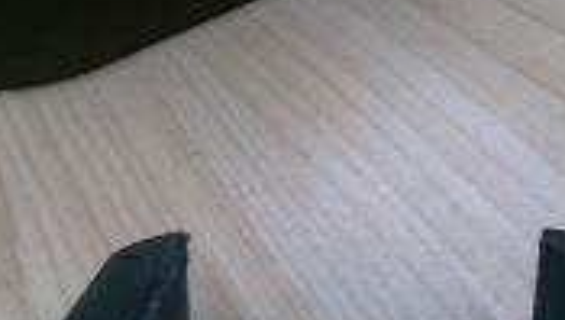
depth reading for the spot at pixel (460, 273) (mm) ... 114
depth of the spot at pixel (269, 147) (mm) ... 131
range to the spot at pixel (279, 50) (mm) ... 146
